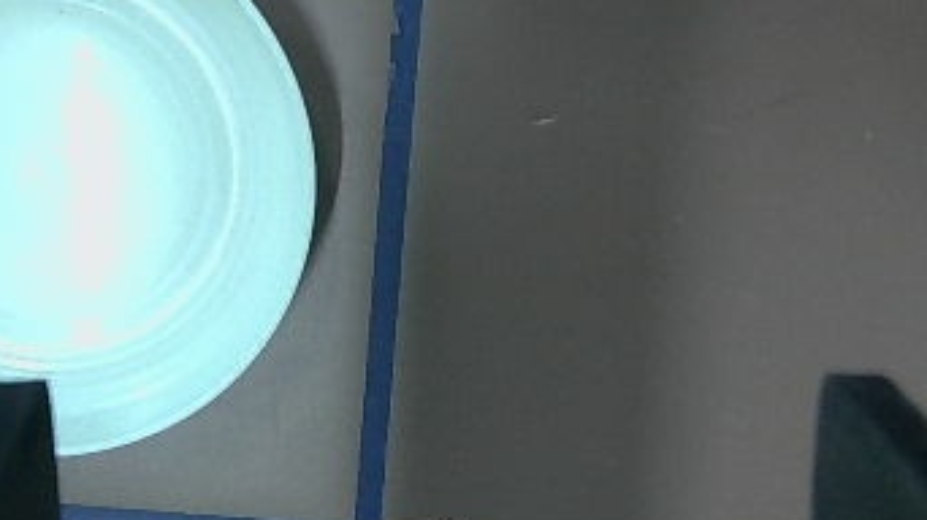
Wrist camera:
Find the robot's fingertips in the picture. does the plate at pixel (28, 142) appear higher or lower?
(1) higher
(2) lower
1

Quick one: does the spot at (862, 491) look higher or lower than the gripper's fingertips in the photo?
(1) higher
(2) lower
2

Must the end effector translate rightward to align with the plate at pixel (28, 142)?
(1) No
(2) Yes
1

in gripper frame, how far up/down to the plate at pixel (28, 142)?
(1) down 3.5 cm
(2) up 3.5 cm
1

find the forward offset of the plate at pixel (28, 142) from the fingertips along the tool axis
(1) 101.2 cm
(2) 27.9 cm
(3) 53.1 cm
2

